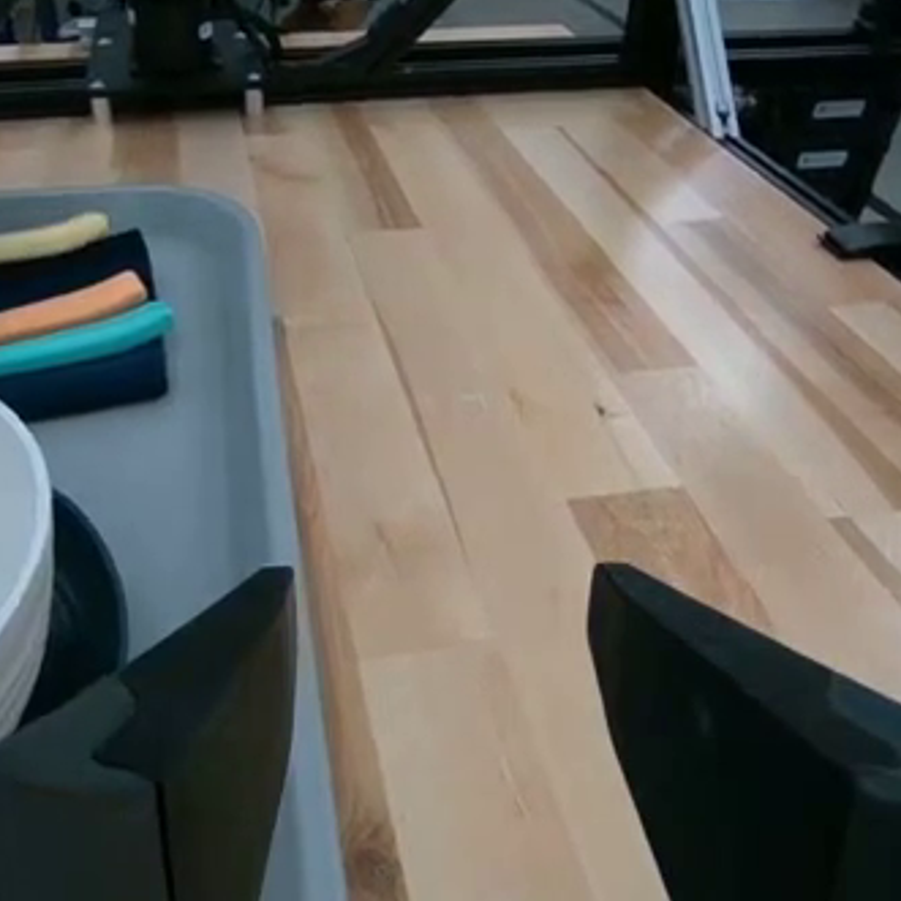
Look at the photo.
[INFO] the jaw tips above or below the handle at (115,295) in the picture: below
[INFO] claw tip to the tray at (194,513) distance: 21.6 centimeters
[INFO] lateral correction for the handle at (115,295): left: 12.4 centimeters
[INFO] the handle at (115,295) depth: 38.4 centimeters
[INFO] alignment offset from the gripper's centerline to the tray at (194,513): left: 7.4 centimeters, down: 7.1 centimeters
